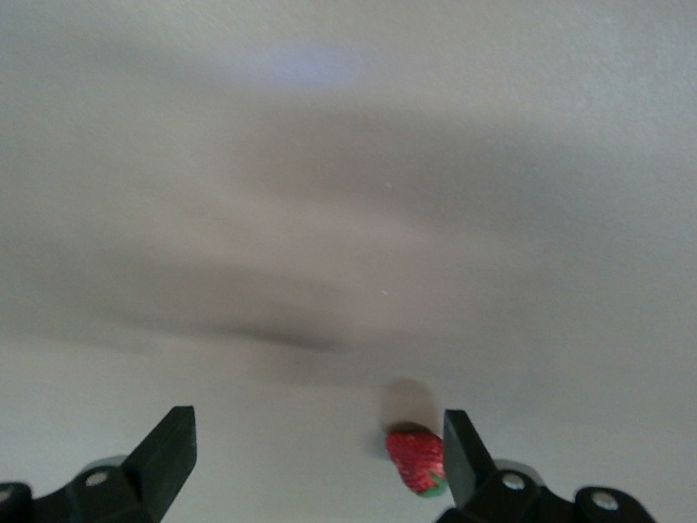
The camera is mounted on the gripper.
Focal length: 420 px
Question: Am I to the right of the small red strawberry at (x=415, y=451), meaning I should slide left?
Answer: no

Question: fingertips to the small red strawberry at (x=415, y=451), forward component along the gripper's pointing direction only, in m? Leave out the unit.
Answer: 0.052

